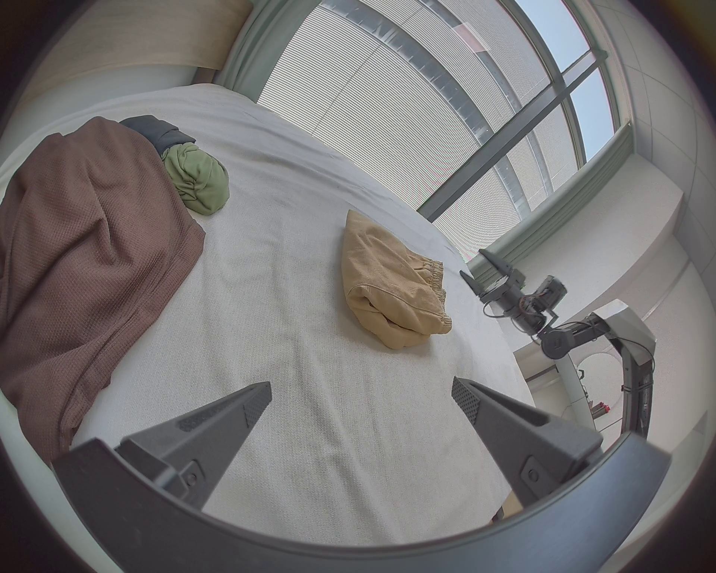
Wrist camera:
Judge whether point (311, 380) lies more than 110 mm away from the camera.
Yep
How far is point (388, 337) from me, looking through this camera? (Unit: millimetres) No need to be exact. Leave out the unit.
273
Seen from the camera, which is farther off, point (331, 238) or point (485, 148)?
point (485, 148)
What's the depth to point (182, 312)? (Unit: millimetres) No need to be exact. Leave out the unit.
139
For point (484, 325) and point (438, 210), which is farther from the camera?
point (438, 210)
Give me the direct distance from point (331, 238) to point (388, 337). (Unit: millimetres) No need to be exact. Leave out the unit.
206
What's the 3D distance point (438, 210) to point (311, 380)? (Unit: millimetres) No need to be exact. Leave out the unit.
1478
